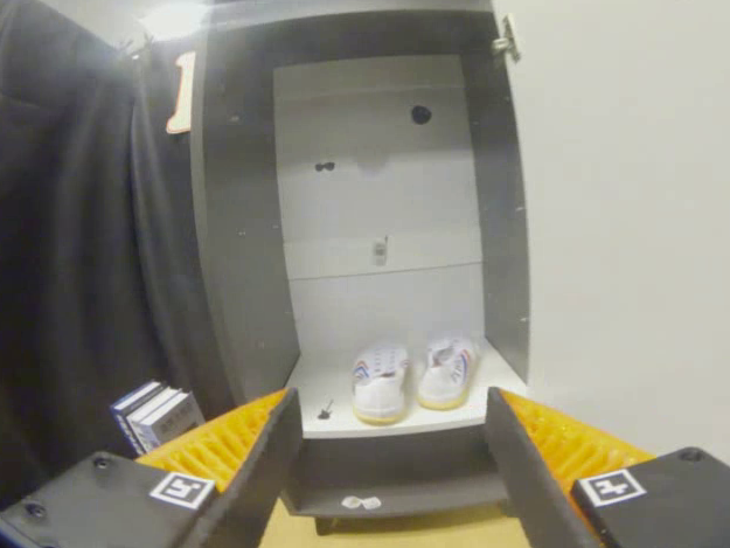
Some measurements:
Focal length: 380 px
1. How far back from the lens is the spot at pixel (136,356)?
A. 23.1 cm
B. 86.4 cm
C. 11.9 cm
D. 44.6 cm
B
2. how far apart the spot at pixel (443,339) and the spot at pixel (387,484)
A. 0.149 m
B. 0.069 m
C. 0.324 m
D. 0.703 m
C
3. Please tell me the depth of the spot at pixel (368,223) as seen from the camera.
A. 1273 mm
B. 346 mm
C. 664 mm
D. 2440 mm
C
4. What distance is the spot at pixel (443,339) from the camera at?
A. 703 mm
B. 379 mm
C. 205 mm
A
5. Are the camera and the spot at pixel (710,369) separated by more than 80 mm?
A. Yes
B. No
A
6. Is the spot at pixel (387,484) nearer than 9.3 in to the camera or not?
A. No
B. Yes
A
